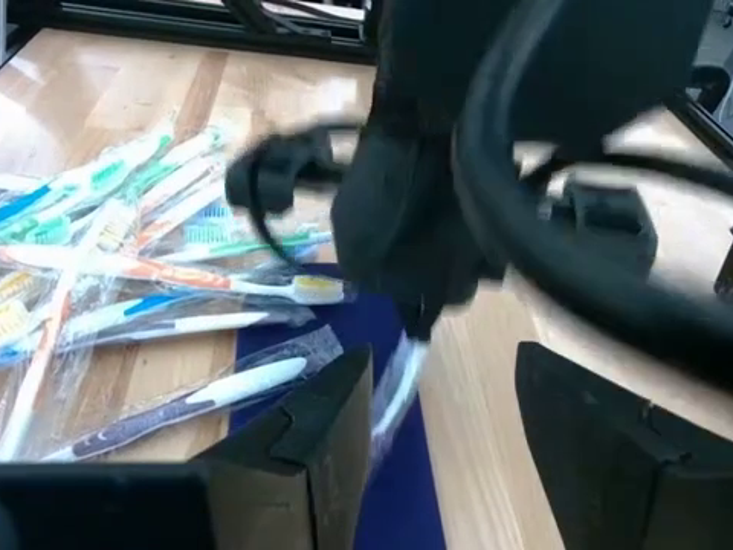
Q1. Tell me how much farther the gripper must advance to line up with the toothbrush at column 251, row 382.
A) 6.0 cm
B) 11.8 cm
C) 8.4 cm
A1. B

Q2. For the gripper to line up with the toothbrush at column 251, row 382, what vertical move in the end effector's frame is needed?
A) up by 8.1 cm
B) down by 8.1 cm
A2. B

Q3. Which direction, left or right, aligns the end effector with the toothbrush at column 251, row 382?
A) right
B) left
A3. B

